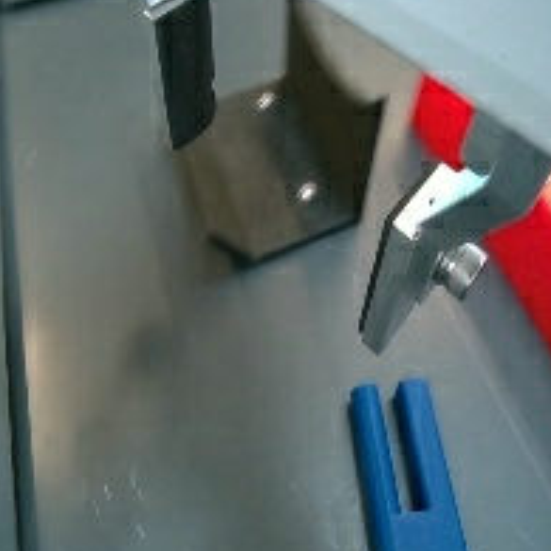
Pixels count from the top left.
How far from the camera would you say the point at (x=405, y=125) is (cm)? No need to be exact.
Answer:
34
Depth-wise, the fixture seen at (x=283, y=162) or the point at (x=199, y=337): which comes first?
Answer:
point at (x=199, y=337)
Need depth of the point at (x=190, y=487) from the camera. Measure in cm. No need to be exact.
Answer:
22
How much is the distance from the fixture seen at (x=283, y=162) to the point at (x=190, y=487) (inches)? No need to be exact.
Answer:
7
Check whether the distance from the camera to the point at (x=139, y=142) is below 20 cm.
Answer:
No.
